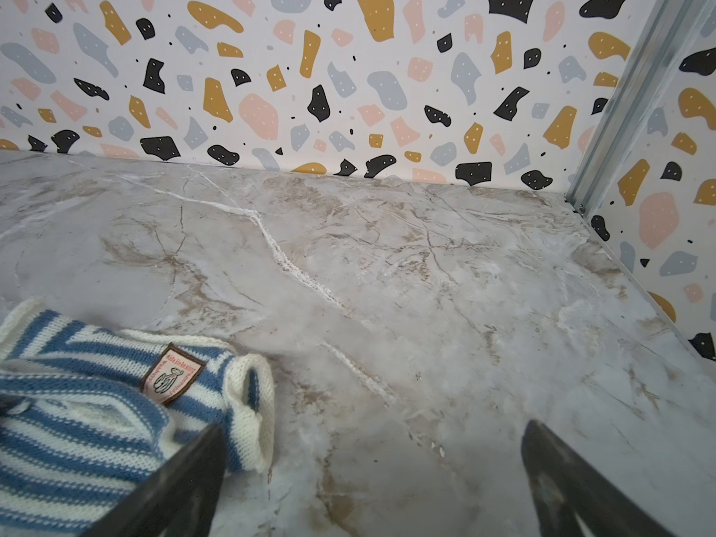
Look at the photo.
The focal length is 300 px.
In this photo, of the spot at <537, 121> and the shirt at <69, 408>, the one closer to the camera is the shirt at <69, 408>.
From the lens, the small badge at <172, 374> is about 20.7 cm away.
The distance separating the shirt at <69, 408> and the small badge at <172, 374> is roughly 5.7 cm.
The Euclidean distance from the spot at <651, 19> to the spot at <537, 121> measures 14.3 cm.
The distance from the camera to the spot at <651, 19> is 33.0 cm.
